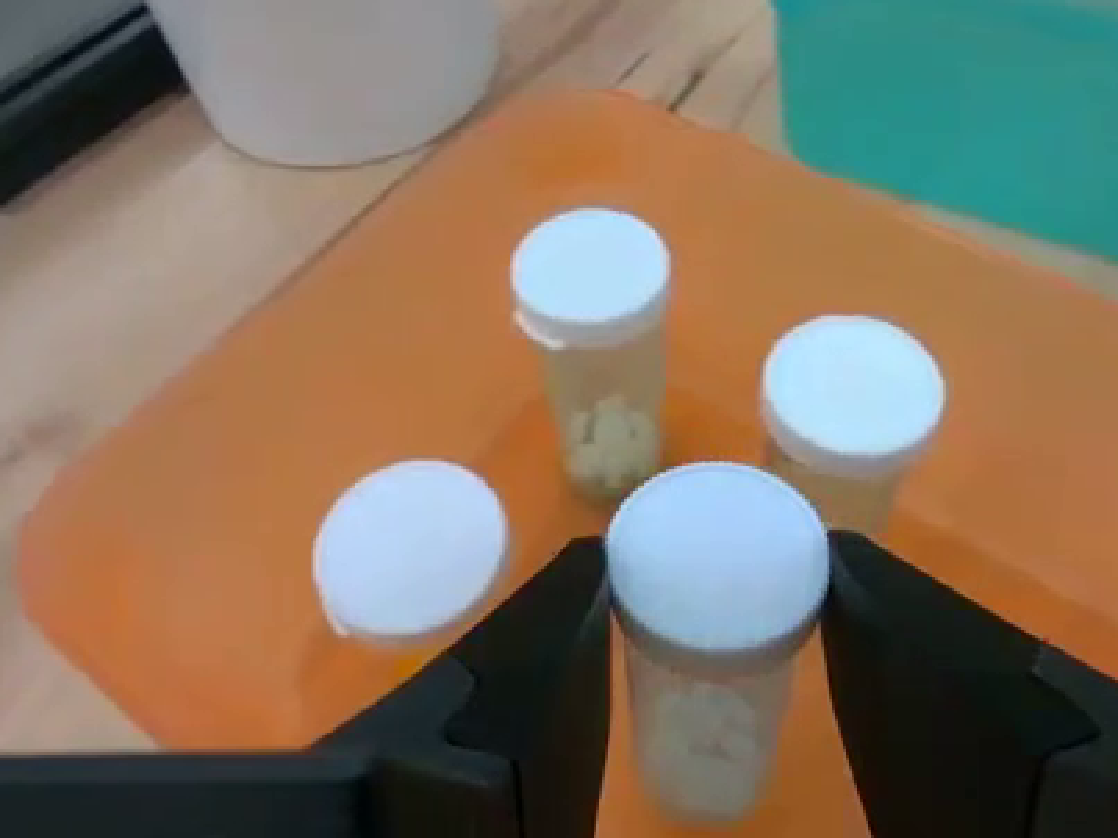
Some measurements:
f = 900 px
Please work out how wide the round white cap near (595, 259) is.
I'd put it at 2.5 centimeters.
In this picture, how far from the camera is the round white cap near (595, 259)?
The depth is 14.8 centimeters.
